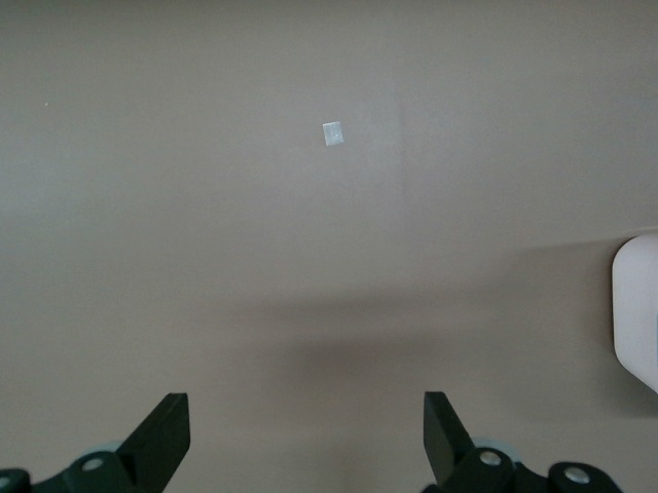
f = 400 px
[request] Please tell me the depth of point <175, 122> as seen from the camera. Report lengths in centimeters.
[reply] 55 cm
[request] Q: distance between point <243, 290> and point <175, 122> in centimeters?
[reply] 25 cm
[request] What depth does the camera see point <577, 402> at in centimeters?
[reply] 57 cm
